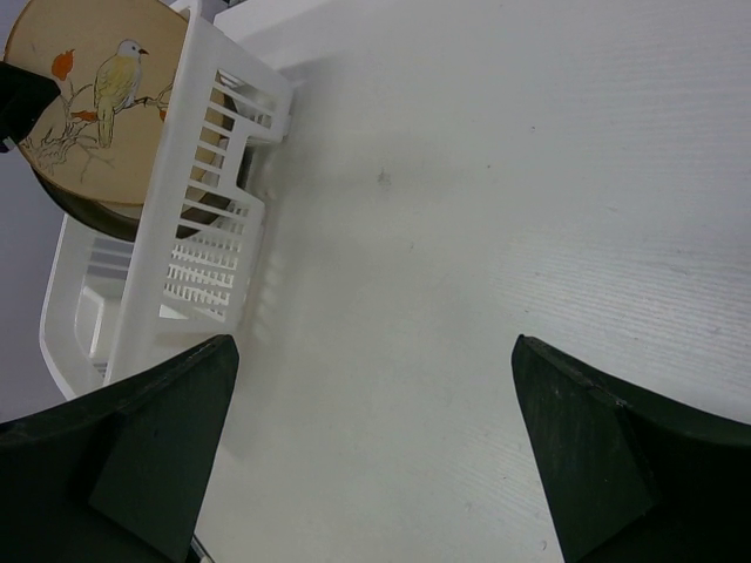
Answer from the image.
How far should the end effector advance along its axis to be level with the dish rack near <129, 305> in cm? 16.9 cm forward.
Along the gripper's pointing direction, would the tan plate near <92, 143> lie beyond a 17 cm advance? yes
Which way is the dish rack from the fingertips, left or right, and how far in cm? 21.8 cm left, approximately.
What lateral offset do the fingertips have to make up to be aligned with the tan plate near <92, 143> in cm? From here, 26.5 cm left.
